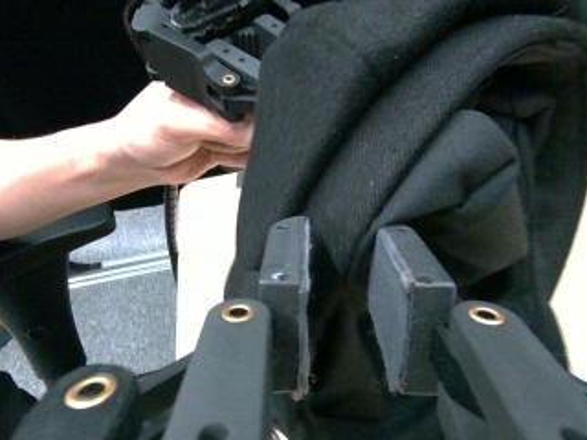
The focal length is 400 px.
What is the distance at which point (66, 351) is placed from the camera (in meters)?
0.524

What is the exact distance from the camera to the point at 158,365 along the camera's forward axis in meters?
1.121

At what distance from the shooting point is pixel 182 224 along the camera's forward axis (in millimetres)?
478

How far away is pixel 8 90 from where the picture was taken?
0.994 meters

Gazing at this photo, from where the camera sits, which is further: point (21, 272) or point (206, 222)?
point (206, 222)

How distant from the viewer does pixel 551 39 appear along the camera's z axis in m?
0.110

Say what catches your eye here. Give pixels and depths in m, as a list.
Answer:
- cloth (422, 118): 0.096 m

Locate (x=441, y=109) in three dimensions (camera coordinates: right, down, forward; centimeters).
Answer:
(3.6, -2.7, 9.5)

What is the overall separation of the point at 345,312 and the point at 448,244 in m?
0.038

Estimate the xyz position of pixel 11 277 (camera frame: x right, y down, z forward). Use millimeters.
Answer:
(-279, 57, 396)

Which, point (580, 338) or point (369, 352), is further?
point (580, 338)

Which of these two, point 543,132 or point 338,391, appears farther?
point 543,132

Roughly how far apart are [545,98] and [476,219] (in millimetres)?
70

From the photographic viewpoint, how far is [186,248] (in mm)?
446

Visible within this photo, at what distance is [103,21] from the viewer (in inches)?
38.35

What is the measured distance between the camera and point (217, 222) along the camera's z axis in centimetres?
47.3

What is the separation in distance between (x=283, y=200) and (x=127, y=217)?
1.671 meters

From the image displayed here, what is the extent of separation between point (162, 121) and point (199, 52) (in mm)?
57
